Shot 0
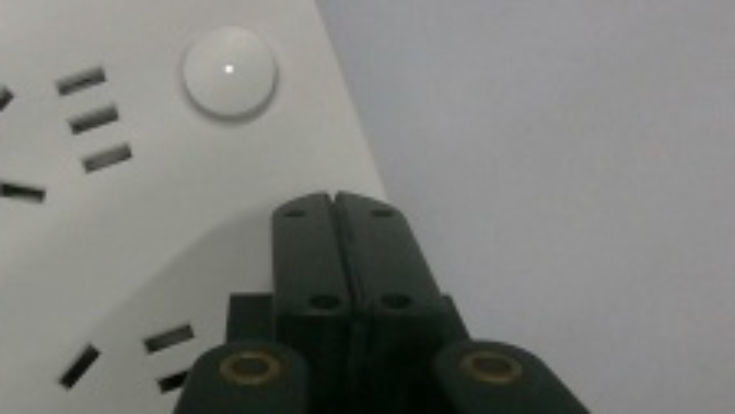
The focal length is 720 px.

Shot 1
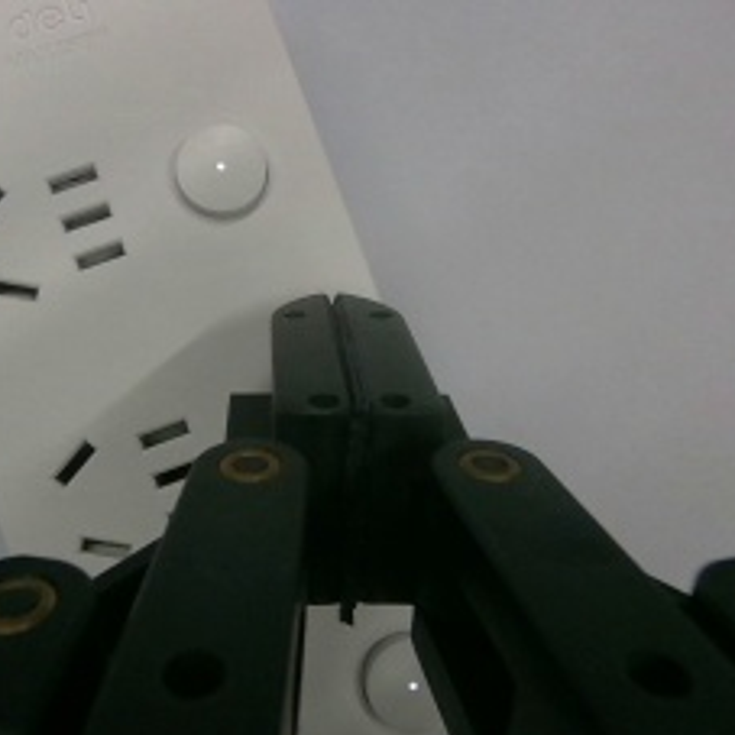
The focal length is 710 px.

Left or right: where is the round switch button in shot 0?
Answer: left
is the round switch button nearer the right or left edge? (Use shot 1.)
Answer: left
